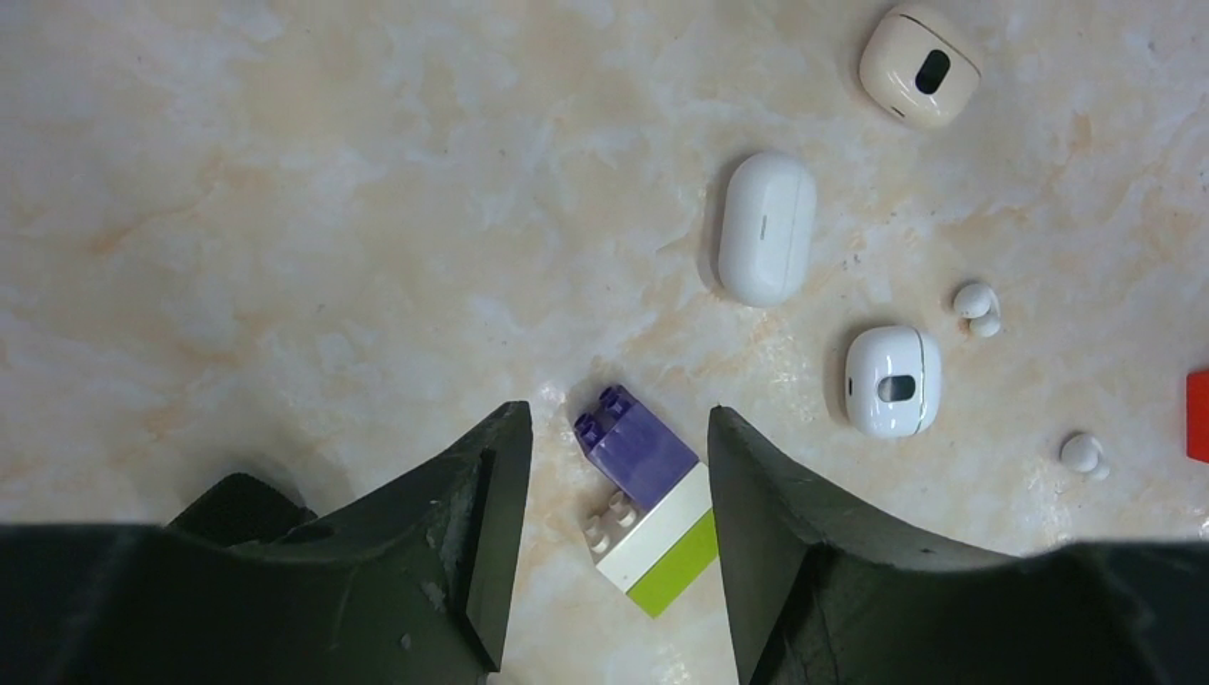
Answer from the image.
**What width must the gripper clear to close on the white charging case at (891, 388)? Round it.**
The true width of the white charging case at (891, 388) is 0.04 m.

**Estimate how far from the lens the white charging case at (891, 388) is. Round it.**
Relative to the camera, the white charging case at (891, 388) sits at a depth of 0.28 m.

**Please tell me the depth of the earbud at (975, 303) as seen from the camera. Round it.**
The camera is separated from the earbud at (975, 303) by 0.30 m.

